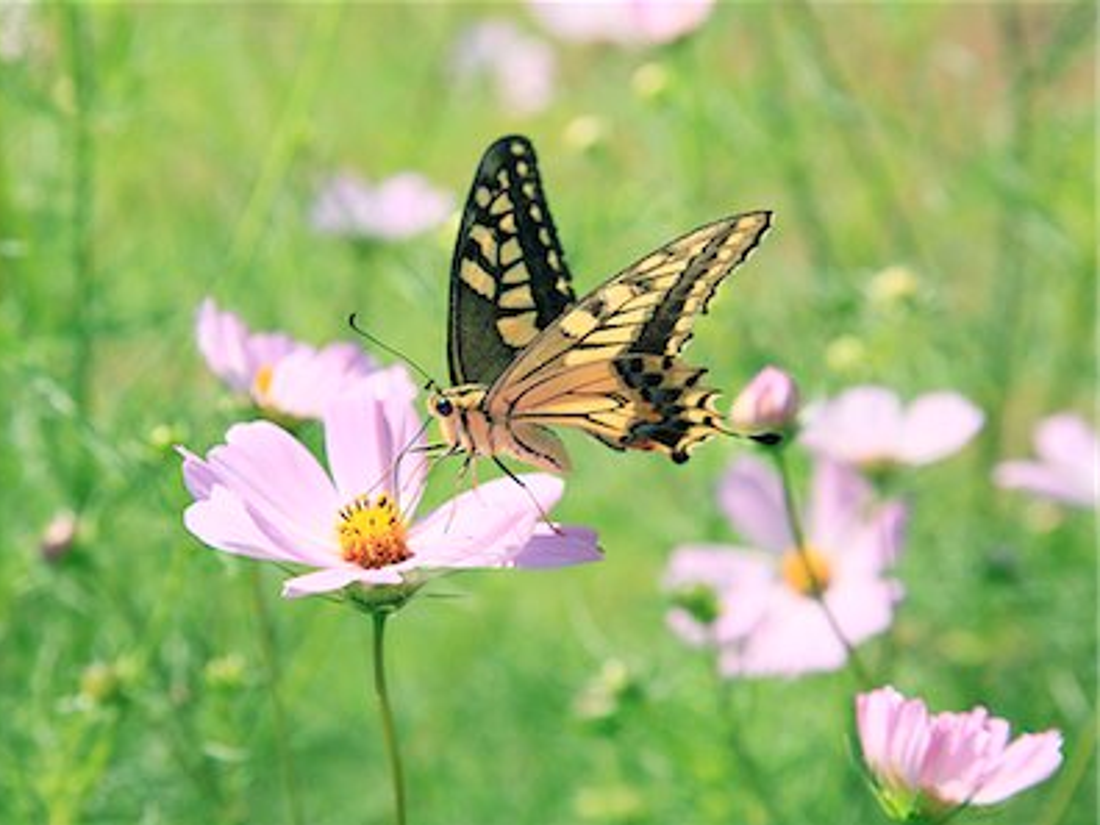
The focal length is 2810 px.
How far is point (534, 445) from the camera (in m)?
0.51
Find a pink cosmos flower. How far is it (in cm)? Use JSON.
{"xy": [365, 501], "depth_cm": 49.7}
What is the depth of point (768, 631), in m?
0.64
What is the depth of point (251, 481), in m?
0.48
